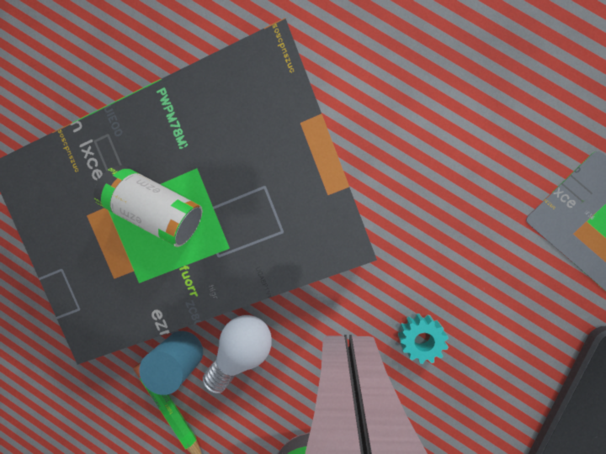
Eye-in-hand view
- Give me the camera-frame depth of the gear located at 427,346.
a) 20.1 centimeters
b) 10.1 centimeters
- a
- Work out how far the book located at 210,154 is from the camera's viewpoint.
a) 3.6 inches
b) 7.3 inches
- b
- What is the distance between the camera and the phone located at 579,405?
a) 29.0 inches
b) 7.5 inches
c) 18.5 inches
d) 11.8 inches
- b
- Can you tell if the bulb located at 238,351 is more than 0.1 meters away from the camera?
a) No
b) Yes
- b
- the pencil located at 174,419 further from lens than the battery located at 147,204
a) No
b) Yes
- b
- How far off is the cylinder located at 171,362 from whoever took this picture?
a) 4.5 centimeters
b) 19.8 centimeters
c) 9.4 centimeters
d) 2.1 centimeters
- b
